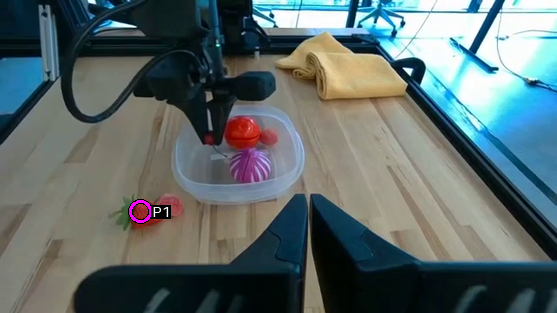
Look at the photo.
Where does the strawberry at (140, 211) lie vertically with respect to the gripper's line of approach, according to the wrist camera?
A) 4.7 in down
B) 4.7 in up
A
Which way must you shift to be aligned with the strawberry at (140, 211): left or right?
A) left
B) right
A
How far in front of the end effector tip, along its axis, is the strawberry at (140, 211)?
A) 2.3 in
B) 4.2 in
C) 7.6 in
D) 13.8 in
C
